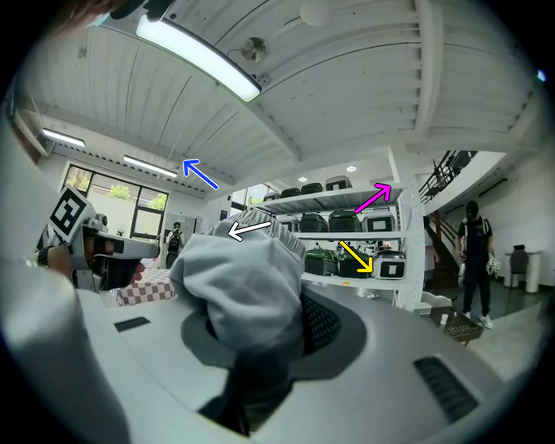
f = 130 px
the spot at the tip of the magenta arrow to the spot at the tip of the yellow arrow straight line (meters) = 0.78
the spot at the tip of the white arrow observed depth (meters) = 0.09
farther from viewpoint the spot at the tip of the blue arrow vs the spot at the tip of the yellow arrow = spot at the tip of the blue arrow
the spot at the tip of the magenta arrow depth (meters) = 0.93
